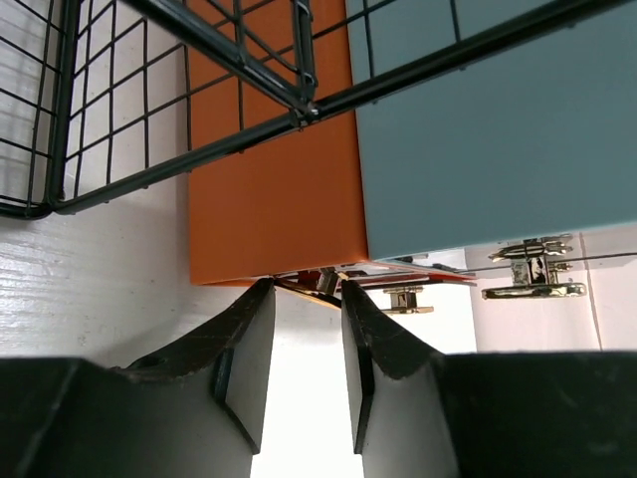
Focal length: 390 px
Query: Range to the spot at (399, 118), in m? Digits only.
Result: 0.101
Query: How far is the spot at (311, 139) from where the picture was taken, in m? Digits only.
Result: 0.116
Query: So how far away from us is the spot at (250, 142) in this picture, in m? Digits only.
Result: 0.071
